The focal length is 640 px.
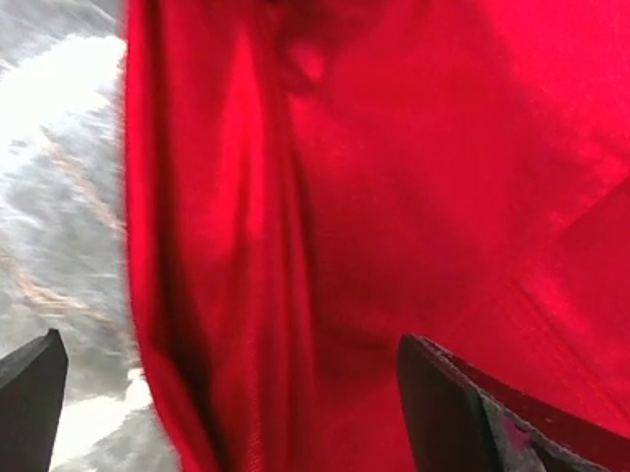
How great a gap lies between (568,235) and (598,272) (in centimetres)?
1.3

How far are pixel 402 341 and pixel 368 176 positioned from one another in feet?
0.137

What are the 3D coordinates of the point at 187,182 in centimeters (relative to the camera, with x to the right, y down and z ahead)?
(-3.2, -1.3, 15.8)

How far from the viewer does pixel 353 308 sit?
17.0 cm

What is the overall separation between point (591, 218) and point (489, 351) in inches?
1.68

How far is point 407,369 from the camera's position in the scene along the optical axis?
14.4cm

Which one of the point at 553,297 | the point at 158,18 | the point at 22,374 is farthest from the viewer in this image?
the point at 553,297

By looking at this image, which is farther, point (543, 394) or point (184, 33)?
point (543, 394)

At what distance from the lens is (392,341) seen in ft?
0.566

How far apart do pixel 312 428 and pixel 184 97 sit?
0.302 feet

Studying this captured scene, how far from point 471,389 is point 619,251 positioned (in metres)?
0.086

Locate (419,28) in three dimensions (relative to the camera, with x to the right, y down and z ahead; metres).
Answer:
(0.025, -0.050, 0.160)

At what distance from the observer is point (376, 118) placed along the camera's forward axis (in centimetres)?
16.2

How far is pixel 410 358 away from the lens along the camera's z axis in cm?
14.3

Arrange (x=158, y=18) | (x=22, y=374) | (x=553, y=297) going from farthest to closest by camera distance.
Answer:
(x=553, y=297)
(x=158, y=18)
(x=22, y=374)

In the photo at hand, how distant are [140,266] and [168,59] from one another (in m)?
0.051

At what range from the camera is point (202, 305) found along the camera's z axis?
0.535ft

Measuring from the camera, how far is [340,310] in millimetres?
170

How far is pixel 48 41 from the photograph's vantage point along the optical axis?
0.500 feet

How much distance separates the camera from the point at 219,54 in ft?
0.509

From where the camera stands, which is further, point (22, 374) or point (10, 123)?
point (10, 123)

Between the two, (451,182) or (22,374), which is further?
(451,182)

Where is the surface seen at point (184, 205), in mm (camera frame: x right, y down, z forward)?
(-33, -8, 159)
